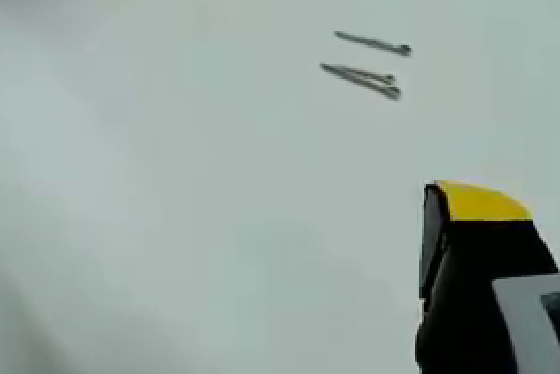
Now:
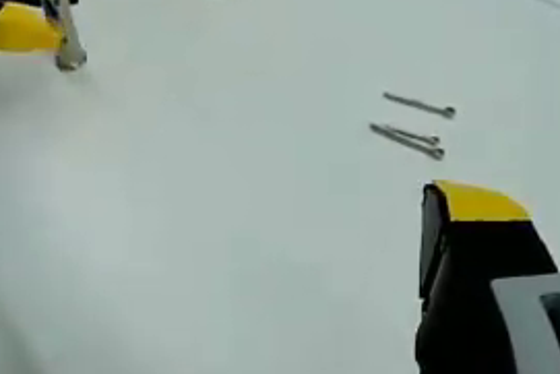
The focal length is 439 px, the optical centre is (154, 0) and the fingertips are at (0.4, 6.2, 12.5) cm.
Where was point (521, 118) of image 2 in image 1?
[483, 57]
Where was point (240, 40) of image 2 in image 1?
out of view
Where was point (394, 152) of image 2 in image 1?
[348, 91]
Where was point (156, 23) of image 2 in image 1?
out of view
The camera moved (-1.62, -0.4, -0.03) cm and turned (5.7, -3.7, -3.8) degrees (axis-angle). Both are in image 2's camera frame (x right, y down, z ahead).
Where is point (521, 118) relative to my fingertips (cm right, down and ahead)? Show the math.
In image 1: (483, 57)
Lens distortion: too large to triangulate
Depth ~ 21.0 cm
Right of the camera ~ 24.8 cm
Down from the camera ~ 8.0 cm
Offset = (right, down, depth) - fingertips = (24.8, 8.0, 21.0) - (0.4, 6.2, 12.5) = (24.4, 1.8, 8.5) cm
Between the fingers? no
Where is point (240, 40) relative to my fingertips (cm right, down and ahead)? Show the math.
In image 1: out of view, so can't triangulate
Depth ~ 33.2 cm
Right of the camera = (x - centre x) * depth / focal length = (240 - 154) * 33.2 / 439 = 6.5 cm
Down from the camera = (y - centre y) * depth / focal length = (40 - 0) * 33.2 / 439 = 3.0 cm
Offset = (right, down, depth) - fingertips = (6.5, 3.0, 33.2) - (0.4, 6.2, 12.5) = (6.1, -3.2, 20.7) cm
Between the fingers? no
